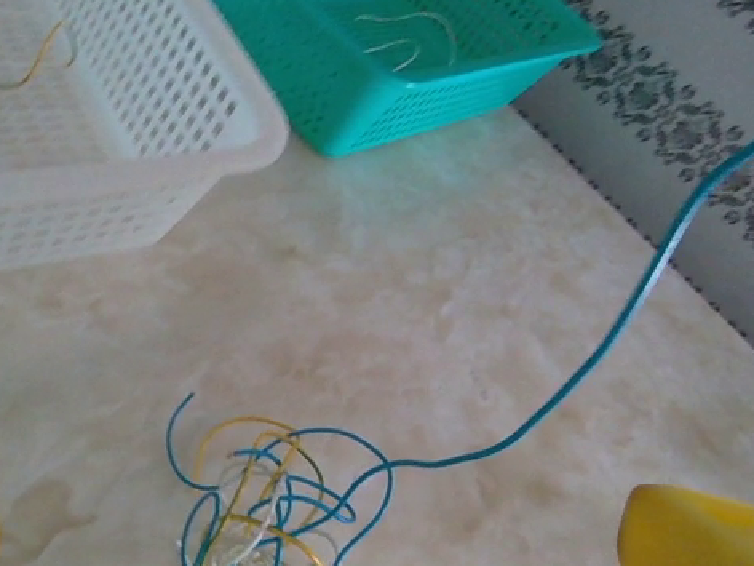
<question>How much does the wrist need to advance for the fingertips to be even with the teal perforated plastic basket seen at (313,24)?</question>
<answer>Approximately 36.3 centimetres.</answer>
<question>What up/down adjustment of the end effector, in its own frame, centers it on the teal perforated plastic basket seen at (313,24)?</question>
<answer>It's 4.6 centimetres up in the gripper's frame.</answer>
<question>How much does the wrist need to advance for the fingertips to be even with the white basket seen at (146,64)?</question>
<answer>Approximately 32.3 centimetres.</answer>
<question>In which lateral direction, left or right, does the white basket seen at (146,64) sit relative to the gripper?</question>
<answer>My answer: left.</answer>
